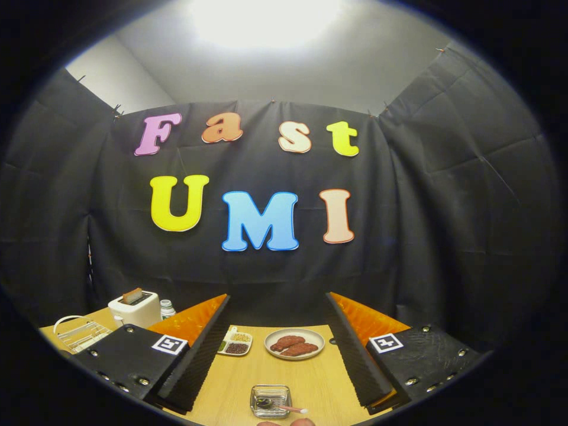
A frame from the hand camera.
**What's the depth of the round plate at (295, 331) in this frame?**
58.4 cm.

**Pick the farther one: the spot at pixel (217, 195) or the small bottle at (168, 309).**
The spot at pixel (217, 195).

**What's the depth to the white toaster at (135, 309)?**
38.3 cm.

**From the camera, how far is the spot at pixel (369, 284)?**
85.8 cm.

